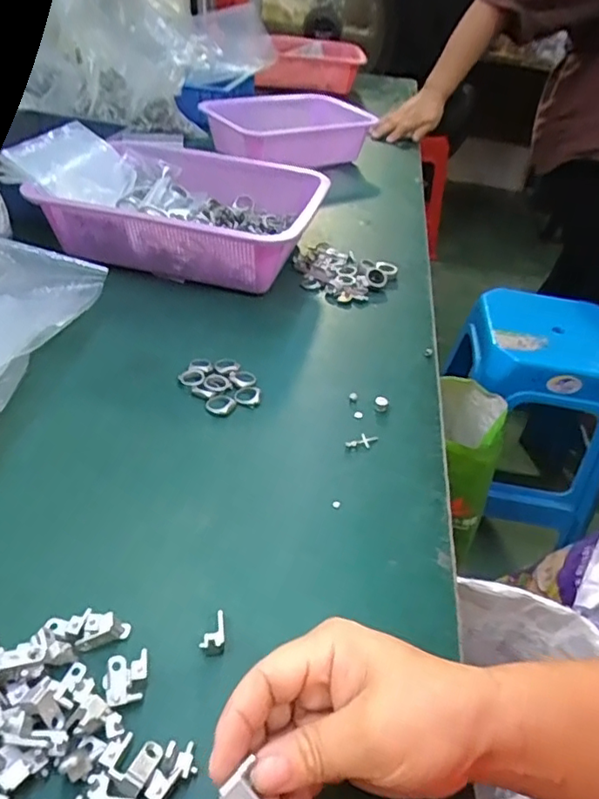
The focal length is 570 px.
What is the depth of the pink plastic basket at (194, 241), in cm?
68.9
